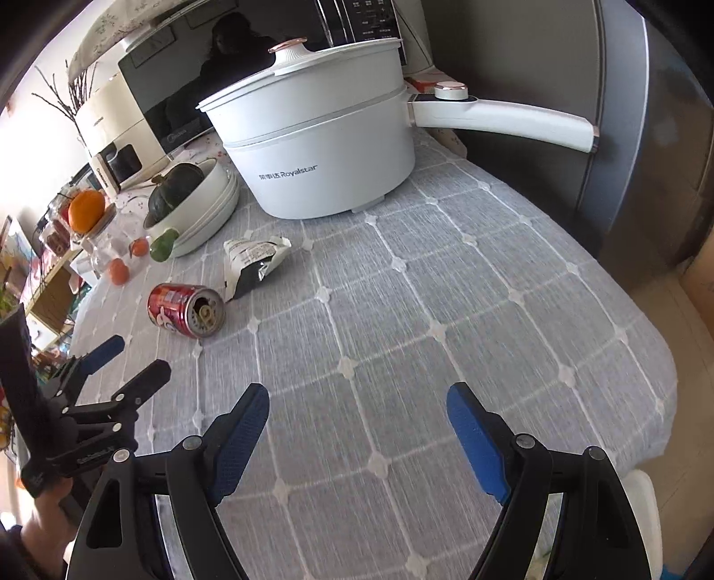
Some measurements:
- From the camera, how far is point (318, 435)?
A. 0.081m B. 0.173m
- B
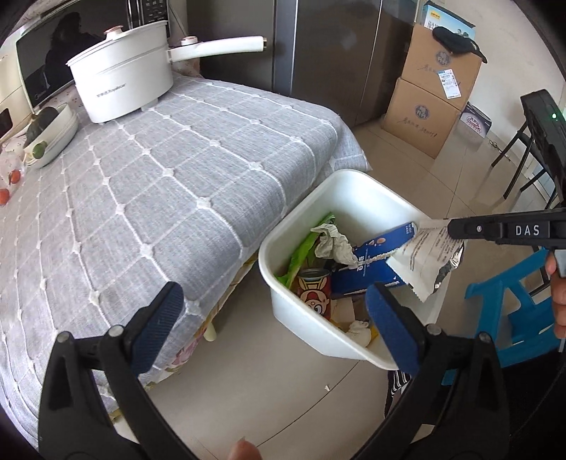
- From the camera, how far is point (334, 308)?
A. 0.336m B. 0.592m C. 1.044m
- A
